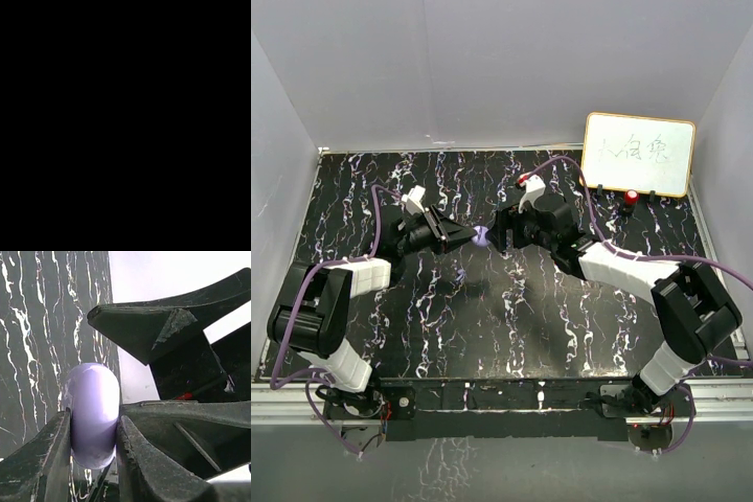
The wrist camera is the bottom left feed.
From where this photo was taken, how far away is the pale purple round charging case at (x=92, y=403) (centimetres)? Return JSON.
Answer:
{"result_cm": 13.8}
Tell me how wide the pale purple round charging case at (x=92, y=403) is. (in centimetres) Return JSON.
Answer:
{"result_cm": 2.0}
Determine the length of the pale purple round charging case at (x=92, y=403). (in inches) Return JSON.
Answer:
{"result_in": 1.8}
